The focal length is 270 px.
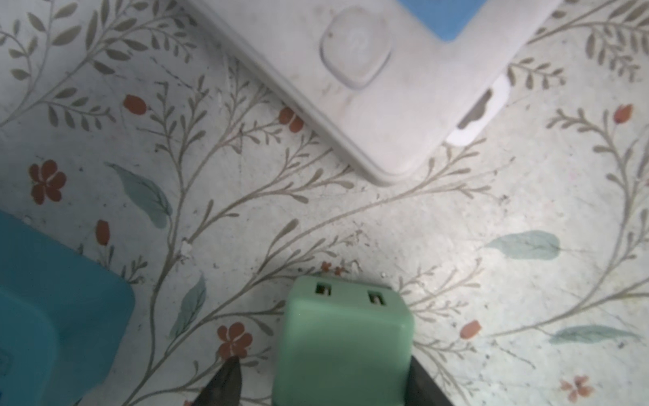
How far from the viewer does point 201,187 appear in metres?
0.10

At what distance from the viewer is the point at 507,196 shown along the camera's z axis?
9.9cm

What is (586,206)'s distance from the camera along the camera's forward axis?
0.323ft

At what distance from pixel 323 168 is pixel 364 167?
3.1 cm

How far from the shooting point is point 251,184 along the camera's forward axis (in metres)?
0.10

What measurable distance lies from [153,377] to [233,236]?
6.7 cm

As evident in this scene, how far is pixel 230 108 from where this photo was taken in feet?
0.34

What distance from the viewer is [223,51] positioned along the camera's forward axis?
102 mm

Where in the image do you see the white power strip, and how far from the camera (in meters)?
(371, 79), 0.070 meters

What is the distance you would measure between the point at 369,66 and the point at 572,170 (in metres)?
0.08

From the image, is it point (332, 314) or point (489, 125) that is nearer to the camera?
point (332, 314)

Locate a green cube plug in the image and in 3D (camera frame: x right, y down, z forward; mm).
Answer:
(342, 360), at (5, 44, 79)

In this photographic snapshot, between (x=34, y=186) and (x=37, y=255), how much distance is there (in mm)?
29

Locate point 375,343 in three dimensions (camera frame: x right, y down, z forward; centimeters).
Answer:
(1.5, 3.9, 7.8)

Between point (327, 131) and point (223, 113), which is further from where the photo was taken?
point (223, 113)

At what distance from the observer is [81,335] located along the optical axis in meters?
0.09

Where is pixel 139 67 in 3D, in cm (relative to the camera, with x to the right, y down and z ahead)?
(-7.0, -4.7, 10.3)

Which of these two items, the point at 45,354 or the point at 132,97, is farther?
the point at 132,97

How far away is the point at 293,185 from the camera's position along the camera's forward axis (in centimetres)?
10.3
